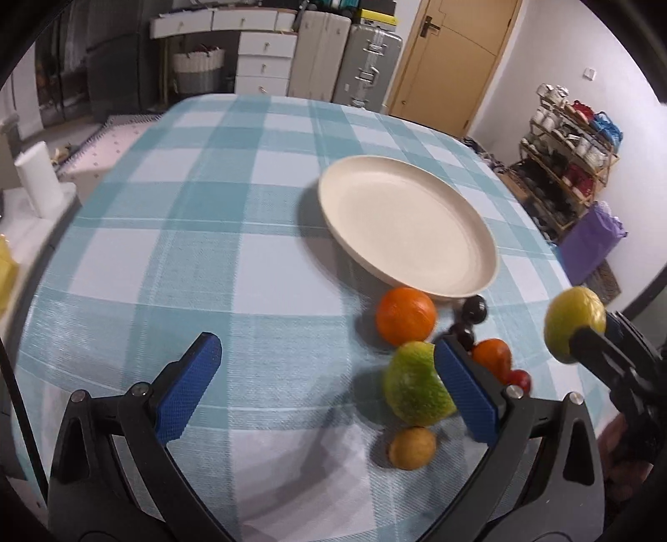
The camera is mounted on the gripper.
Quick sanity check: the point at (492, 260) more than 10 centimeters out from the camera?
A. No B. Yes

B

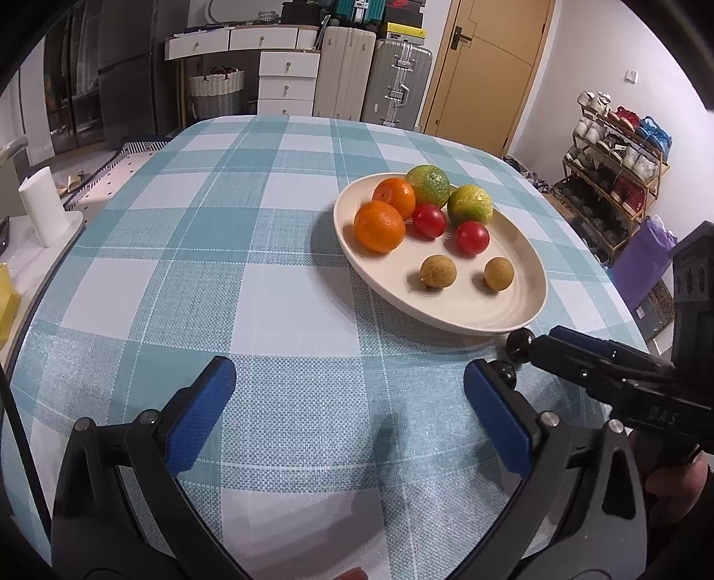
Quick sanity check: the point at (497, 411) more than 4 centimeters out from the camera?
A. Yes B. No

A

